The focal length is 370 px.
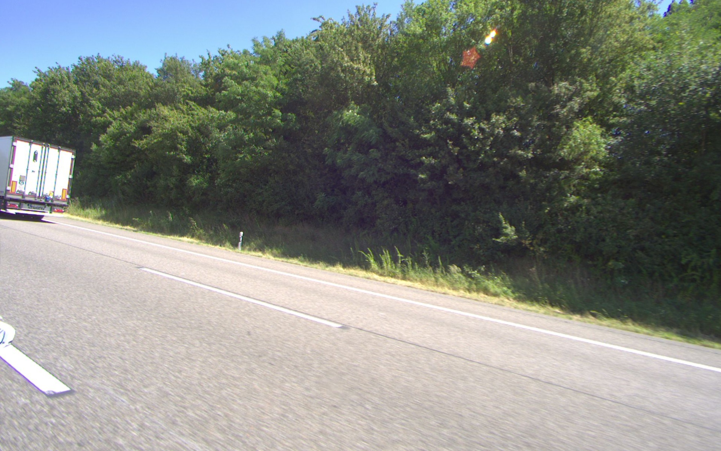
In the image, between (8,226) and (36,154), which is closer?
(8,226)

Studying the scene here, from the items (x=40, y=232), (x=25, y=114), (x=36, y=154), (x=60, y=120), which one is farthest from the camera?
(x=25, y=114)

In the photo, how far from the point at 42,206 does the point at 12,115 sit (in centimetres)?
4586

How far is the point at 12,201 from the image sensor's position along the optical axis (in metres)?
17.6

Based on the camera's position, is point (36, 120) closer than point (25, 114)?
Yes

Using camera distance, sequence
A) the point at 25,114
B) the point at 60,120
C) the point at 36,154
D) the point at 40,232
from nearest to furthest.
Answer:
the point at 40,232 < the point at 36,154 < the point at 60,120 < the point at 25,114

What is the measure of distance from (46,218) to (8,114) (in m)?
43.3

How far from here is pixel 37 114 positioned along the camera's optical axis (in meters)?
39.2

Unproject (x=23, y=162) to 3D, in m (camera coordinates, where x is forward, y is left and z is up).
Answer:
(19.31, 17.68, 3.66)

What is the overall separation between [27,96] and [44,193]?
4578 centimetres

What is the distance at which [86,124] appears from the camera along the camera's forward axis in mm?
40492

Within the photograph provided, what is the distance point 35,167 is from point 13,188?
4.22ft

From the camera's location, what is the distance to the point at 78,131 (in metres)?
44.9

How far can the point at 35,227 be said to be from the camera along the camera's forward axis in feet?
55.6

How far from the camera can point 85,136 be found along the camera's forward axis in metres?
40.6

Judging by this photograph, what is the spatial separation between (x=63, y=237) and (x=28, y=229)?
2.73m

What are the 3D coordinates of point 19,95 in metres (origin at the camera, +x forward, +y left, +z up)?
(48.63, 45.01, 17.69)

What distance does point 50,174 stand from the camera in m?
18.7

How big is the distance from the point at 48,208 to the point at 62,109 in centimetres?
2446

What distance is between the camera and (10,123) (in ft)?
159

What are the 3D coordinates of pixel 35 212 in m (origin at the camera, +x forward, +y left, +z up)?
(20.63, 18.19, 1.21)

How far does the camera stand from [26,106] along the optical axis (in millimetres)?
47796

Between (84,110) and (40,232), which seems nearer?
(40,232)
